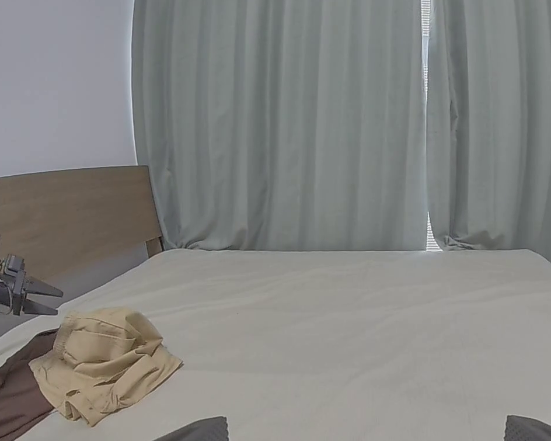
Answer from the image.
Need to know how much deeper the surface at (160, 217) is than the surface at (397, 286). Answer in a sentence.
With the surface at (397, 286) set to zero depth, the surface at (160, 217) sits at 2.6 feet.
At what distance from the camera does the surface at (362, 218) appear? Answer in a sentence.
The camera's distance to the surface at (362, 218) comes out to 4.6 feet.
Is the surface at (317, 6) at less than 2 feet from the camera? Write 1 for yes and 0 for no.
0
How far apart, point to point, are the surface at (362, 218) and the surface at (317, 6)? Answer in a sentence.
The straight-line distance between the surface at (362, 218) and the surface at (317, 6) is 3.4 feet.
Tell me the distance from the viewpoint to the surface at (175, 72). Answer in a sentence.
The range from the camera to the surface at (175, 72) is 5.1 feet.
Check whether the distance from the camera to the surface at (484, 343) is below 0.8 feet. Write 1 for yes and 0 for no.
0
Can you tell how far the surface at (287, 266) is from the camera? Answer in a sentence.
The distance between the lens and the surface at (287, 266) is 4.1 feet.
